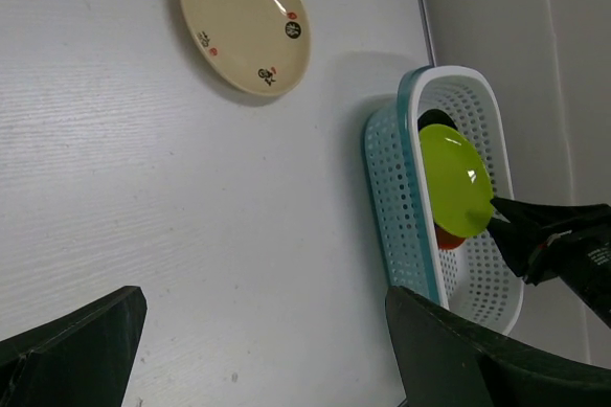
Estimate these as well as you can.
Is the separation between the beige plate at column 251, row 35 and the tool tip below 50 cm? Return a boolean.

True

